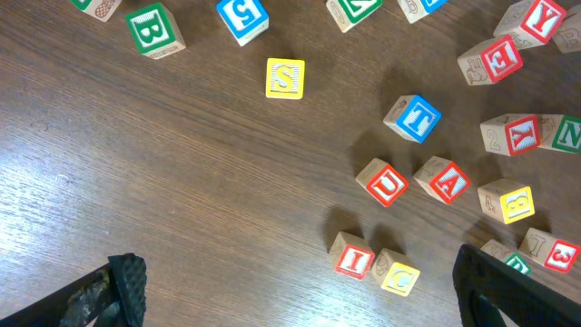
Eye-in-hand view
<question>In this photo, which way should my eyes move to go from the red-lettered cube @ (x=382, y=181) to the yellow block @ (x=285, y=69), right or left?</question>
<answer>left</answer>
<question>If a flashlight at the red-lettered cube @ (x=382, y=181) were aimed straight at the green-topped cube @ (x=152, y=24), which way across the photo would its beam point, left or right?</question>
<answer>left</answer>
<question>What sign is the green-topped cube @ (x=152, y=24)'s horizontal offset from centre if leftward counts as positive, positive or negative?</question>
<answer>positive</answer>
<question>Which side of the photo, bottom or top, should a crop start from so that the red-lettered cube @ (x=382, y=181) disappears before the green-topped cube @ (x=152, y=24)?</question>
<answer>bottom</answer>
